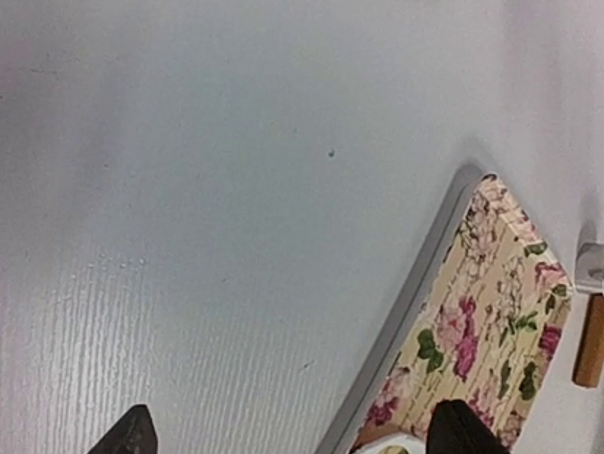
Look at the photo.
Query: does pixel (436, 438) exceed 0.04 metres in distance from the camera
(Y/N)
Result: Y
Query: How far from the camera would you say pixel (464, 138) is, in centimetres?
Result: 33.8 centimetres
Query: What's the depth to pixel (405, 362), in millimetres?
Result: 318 millimetres
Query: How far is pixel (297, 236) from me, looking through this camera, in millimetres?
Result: 263 millimetres
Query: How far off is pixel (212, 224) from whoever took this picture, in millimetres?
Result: 234 millimetres
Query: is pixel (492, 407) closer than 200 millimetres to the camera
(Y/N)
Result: N
